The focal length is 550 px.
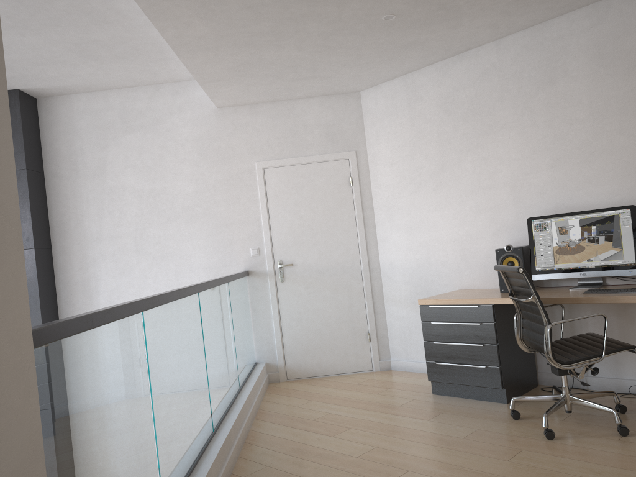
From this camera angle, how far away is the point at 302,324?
209 inches

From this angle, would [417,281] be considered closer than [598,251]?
No

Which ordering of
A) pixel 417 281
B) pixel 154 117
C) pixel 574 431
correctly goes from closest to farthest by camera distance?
pixel 574 431, pixel 417 281, pixel 154 117

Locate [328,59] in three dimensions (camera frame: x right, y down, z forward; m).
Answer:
(0.08, -1.41, 4.33)

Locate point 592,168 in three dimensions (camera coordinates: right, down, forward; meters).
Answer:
(1.93, -0.50, 3.87)

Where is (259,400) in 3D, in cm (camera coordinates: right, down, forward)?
(-48, 134, 456)

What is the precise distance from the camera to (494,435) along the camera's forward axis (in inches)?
130

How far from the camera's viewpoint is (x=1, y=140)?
1.23m

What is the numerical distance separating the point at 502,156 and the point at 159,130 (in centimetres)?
319

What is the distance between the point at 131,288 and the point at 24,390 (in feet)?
14.0

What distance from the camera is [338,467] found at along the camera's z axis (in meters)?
3.08

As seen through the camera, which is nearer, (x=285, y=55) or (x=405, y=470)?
(x=405, y=470)

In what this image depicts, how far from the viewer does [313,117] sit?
5341 millimetres

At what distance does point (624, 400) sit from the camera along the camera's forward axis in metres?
3.65

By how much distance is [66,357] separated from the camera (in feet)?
5.28

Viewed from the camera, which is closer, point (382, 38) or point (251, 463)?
point (251, 463)

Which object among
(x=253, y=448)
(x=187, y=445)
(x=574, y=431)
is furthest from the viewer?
(x=253, y=448)

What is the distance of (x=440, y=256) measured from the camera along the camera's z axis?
4.82 m

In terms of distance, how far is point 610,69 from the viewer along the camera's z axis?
12.3ft

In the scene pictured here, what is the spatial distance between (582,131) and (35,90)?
4.73m

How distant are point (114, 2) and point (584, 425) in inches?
157

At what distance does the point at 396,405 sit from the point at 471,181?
6.24 ft

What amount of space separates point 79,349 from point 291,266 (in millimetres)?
3651
